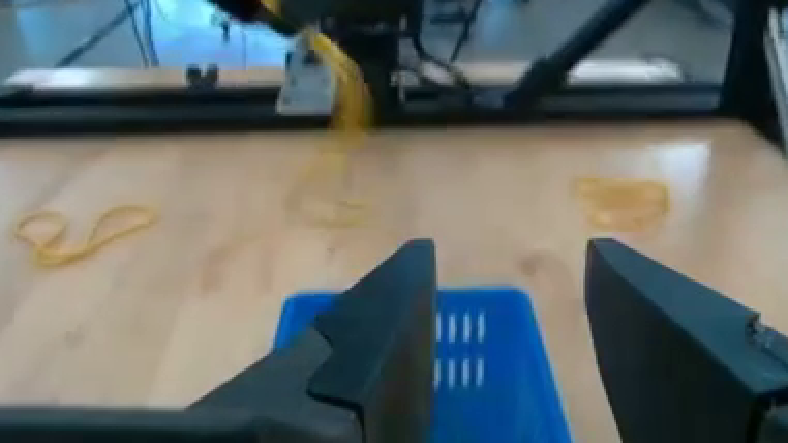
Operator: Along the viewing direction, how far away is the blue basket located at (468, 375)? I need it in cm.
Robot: 32.3
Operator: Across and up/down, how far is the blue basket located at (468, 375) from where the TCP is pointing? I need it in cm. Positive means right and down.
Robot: -0.3, 15.1
